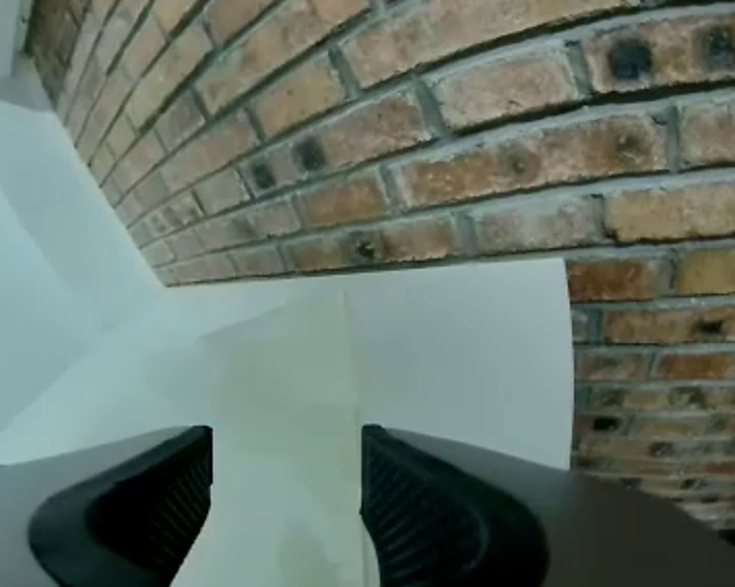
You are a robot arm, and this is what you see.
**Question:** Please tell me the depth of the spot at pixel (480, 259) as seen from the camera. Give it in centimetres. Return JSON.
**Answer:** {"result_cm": 32.6}

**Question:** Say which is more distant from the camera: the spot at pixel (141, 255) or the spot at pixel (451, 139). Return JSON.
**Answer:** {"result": "spot at pixel (141, 255)"}

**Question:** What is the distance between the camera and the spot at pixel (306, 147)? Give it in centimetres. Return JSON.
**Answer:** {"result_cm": 31.5}

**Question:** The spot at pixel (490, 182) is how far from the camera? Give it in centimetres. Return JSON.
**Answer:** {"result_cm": 27.5}

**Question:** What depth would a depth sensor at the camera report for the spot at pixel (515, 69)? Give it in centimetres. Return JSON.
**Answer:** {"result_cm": 20.9}

